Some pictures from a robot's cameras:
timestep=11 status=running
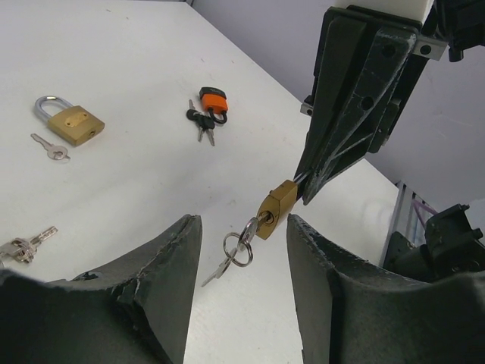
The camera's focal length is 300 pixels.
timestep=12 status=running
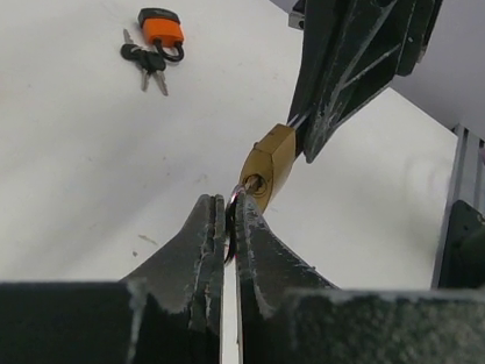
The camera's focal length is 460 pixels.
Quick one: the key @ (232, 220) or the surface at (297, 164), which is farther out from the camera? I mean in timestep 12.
the surface at (297, 164)
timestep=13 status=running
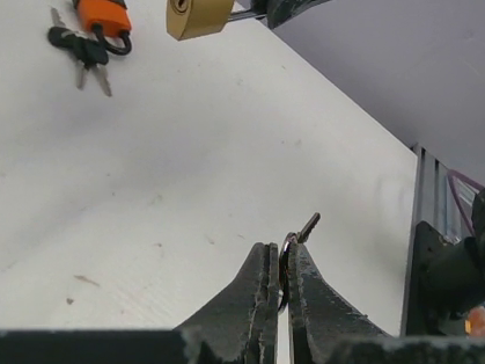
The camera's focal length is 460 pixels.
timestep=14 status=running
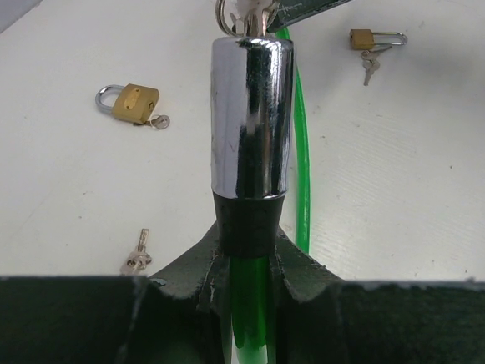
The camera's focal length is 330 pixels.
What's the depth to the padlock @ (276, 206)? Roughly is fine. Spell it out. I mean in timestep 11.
sixteen centimetres
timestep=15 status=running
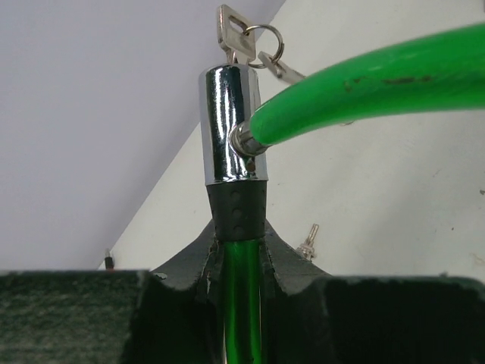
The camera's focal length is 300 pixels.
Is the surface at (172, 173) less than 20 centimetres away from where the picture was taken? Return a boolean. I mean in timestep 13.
false
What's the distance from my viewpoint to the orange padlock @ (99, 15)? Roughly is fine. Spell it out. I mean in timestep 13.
forty-two centimetres
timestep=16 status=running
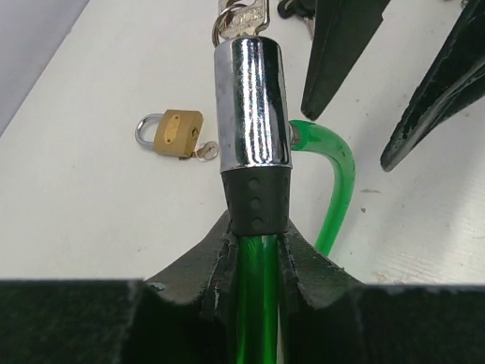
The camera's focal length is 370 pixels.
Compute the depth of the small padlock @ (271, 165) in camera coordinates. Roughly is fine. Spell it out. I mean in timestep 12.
sixteen centimetres
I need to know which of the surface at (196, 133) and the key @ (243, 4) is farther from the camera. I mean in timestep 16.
the surface at (196, 133)
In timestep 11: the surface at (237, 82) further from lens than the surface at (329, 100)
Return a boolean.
true
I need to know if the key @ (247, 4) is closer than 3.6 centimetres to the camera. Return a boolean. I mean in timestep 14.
false
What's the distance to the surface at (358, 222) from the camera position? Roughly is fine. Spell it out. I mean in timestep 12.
forty-seven centimetres
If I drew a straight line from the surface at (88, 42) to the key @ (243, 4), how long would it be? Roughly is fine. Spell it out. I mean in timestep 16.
forty-five centimetres
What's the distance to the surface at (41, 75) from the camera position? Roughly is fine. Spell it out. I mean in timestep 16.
fifty-one centimetres
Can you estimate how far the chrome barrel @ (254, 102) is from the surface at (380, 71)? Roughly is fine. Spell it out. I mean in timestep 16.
twenty-six centimetres
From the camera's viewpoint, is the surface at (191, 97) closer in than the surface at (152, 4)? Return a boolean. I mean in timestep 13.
true
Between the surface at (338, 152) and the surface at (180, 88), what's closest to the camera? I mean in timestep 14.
the surface at (338, 152)
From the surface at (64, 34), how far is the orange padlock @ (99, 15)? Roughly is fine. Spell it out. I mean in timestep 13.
five centimetres
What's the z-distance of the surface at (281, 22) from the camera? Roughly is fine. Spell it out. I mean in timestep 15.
fifty-three centimetres
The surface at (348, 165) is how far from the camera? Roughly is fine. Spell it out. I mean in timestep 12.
fifty-two centimetres
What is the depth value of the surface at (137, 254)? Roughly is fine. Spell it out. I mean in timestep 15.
fifty-eight centimetres
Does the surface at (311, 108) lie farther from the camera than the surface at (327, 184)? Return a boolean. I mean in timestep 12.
false
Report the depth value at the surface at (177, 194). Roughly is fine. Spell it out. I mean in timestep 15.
fifty-six centimetres
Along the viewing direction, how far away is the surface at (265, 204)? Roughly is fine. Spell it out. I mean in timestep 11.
sixteen centimetres
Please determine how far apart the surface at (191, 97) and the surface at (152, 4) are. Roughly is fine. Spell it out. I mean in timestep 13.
fourteen centimetres
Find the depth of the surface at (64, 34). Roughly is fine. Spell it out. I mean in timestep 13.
thirty-eight centimetres
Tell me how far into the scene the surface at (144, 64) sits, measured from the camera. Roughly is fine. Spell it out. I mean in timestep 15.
fifty-four centimetres
